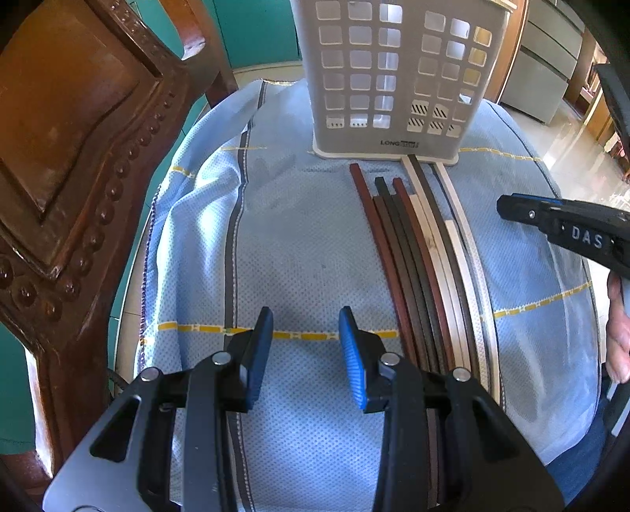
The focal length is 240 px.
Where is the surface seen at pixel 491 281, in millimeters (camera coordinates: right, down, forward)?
(133, 19, 132)

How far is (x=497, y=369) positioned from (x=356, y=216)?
14.7 cm

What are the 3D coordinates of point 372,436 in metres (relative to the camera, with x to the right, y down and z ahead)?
(0.038, 0.100, 0.101)

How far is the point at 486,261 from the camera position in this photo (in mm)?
139

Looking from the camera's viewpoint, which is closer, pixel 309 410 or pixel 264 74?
pixel 309 410

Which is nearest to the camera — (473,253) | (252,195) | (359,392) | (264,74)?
(359,392)

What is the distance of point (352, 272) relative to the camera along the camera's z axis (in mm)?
145

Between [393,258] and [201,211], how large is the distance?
144mm

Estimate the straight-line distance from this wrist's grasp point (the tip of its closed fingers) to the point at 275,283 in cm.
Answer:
2.8

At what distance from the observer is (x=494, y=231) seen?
0.15m

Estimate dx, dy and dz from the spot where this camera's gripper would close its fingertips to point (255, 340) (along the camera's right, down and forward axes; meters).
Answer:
(-0.019, -0.001, -0.041)

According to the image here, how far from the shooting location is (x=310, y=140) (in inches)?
7.84

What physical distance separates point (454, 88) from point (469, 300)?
0.15 m

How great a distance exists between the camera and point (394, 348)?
0.12 m

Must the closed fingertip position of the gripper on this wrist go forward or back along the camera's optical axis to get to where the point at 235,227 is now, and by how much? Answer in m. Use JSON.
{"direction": "forward", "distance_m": 0.033}

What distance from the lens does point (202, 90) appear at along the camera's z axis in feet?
0.54

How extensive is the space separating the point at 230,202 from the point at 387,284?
0.415 feet

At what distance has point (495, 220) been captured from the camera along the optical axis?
0.15m

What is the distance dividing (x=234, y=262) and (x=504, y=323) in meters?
0.19

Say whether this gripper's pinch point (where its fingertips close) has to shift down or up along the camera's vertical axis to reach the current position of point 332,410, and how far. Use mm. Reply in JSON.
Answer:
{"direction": "down", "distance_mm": 49}

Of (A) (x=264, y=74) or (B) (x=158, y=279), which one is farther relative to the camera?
(A) (x=264, y=74)

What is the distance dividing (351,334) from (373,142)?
15.3 cm

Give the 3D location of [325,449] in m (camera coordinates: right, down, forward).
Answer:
(0.011, 0.106, 0.100)

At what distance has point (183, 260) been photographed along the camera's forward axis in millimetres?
155

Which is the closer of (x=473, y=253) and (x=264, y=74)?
(x=473, y=253)

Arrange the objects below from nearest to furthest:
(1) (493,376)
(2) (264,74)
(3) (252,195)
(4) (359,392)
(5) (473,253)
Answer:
(4) (359,392) → (1) (493,376) → (5) (473,253) → (3) (252,195) → (2) (264,74)

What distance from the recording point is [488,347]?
0.375 ft
